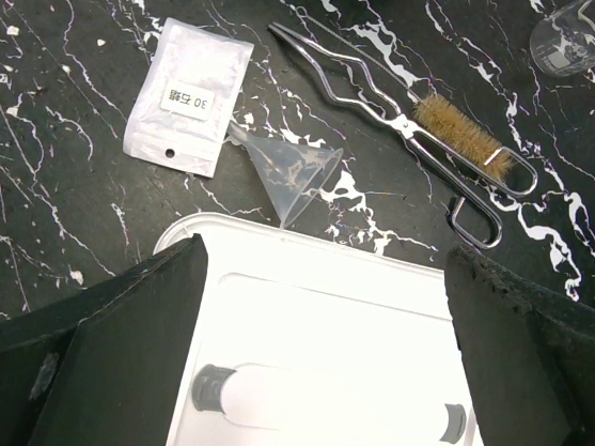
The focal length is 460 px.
### Suppose someone rolled the white packet located at x=182, y=111 directly at the funnel. Would it head toward the right or left of the photo?
(A) left (B) right
B

### If a pointer landed on the white packet located at x=182, y=111 when it was meant for the funnel, which direction would correct it, left or right?
(A) left (B) right
B

